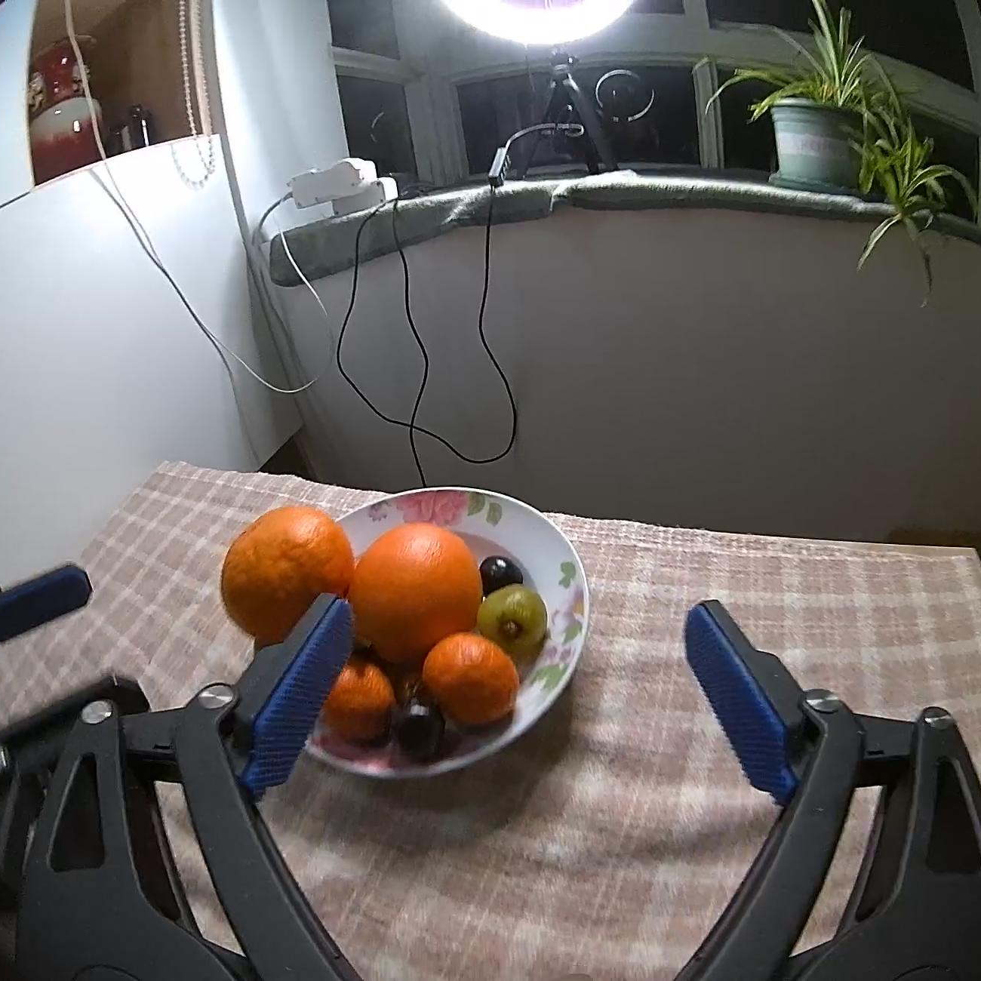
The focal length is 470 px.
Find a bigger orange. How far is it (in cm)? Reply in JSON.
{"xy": [292, 557], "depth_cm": 18.5}
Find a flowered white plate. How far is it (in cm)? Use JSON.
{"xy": [493, 522], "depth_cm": 27.2}
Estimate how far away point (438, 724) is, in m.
0.16
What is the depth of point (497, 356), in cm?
55.6
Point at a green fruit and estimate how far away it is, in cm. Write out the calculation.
Pixel: (514, 611)
Edge pixels: (486, 597), (543, 638)
Apparent size = √((543 - 486)² + (638 - 597)²) = 70 px
Physical size ≈ 3.1 cm
Distance = focal length · physical size / apparent size = 470 · 3.1 / 70 = 20.8 cm
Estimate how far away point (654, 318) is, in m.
0.47
